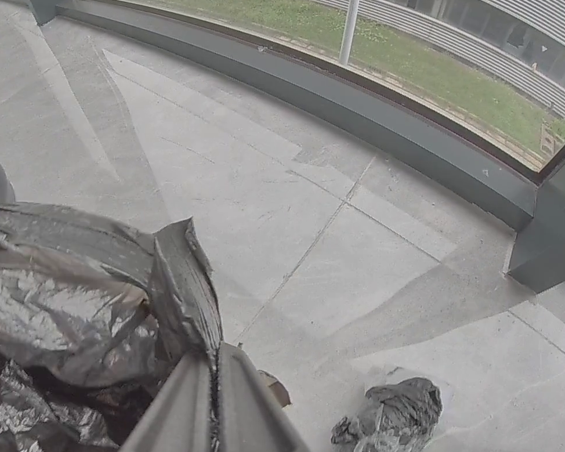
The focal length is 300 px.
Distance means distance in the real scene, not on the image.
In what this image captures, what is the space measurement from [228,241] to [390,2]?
0.405m

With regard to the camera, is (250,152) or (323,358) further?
(250,152)

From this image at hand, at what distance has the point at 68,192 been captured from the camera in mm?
408

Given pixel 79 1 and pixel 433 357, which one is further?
pixel 79 1

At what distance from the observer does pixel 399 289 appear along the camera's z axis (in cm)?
38.6

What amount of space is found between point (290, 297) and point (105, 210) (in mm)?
299

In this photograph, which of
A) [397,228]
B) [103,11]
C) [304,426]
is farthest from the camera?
[103,11]

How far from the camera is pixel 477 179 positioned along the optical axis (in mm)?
416

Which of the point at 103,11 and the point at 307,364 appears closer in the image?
the point at 307,364

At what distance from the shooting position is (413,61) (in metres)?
0.414

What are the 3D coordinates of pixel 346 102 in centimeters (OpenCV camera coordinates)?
(10.9, -19.5, 46.9)

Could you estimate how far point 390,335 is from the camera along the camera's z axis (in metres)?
0.359

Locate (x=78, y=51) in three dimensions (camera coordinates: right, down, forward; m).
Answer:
(-0.532, -0.468, 0.598)

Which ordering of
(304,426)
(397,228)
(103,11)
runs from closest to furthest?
1. (304,426)
2. (397,228)
3. (103,11)

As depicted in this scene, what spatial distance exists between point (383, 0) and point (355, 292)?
0.397 m

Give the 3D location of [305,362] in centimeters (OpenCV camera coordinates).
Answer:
(3.1, 15.5, 33.9)

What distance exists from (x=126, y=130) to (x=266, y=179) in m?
0.277

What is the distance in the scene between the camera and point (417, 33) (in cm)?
37.4

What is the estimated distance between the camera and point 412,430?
0.816 ft

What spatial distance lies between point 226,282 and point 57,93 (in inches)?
23.30

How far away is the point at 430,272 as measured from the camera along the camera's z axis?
398 mm

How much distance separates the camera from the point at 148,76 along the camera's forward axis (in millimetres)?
548

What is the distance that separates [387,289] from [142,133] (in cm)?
45.7
